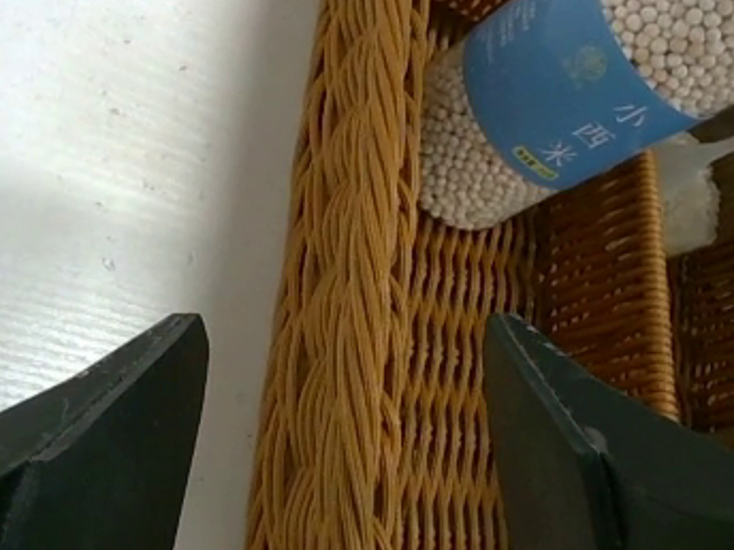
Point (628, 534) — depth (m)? about 0.070 m
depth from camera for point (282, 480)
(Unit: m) about 0.208 m
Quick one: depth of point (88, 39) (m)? about 0.235 m
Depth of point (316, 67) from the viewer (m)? about 0.273 m
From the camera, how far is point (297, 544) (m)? about 0.195 m
